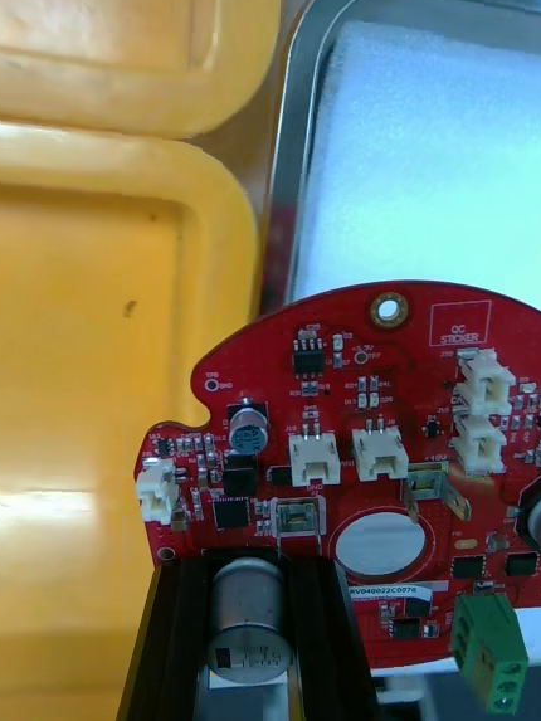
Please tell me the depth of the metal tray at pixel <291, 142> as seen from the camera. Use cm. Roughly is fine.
16 centimetres
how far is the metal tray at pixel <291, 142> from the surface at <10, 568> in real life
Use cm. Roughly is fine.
23 centimetres
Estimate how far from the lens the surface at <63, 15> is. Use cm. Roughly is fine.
16 centimetres
